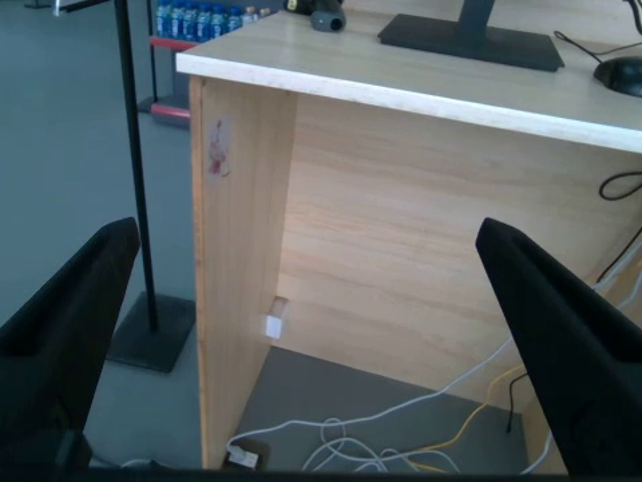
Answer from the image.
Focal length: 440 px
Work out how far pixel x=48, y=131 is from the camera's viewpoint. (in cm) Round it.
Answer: 230 centimeters
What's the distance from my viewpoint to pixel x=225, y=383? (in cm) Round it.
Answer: 92 centimeters
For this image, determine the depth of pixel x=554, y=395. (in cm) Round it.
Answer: 10 centimeters
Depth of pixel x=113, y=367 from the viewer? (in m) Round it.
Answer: 1.21 meters
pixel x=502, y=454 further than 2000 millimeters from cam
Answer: no
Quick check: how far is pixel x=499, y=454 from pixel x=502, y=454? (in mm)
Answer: 7 millimeters
